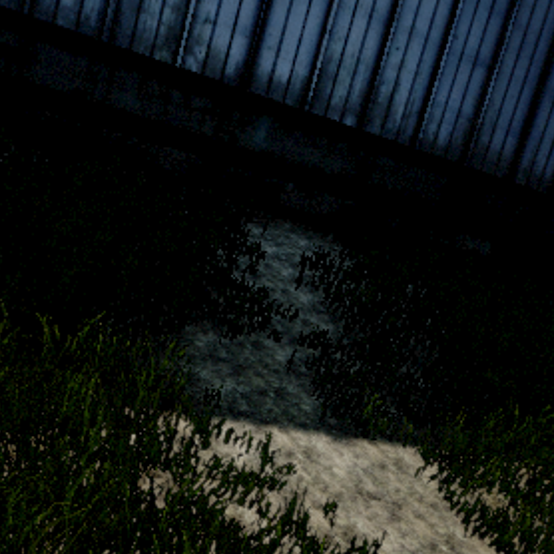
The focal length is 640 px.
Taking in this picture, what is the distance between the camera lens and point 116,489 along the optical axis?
412 centimetres

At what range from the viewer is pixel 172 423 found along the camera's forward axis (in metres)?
5.48

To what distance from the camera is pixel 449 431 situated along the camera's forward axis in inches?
269

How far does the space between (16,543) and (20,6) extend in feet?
36.3

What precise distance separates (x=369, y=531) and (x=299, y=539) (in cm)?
107

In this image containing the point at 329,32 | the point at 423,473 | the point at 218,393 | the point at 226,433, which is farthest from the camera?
the point at 329,32

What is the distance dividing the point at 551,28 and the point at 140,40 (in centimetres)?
981

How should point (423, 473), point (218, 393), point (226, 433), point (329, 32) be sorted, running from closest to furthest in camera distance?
point (226, 433)
point (218, 393)
point (423, 473)
point (329, 32)

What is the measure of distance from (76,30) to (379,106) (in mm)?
6630

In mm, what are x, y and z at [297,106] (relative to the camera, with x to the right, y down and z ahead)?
(412, -3624, 14029)

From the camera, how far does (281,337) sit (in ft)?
25.5

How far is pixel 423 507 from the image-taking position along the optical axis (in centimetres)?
567

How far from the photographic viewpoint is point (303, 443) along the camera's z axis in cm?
594

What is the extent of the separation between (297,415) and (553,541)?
2.53m

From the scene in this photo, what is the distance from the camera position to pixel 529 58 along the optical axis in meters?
15.8

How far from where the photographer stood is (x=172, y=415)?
5354mm

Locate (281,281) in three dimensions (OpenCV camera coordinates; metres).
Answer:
(0.05, 0.11, 10.04)

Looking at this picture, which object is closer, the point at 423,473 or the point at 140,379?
the point at 140,379

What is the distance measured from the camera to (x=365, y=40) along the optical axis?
46.9ft

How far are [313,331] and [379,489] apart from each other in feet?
8.32

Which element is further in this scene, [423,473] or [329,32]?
[329,32]

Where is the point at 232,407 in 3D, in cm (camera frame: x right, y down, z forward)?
(-45, 128, 607)
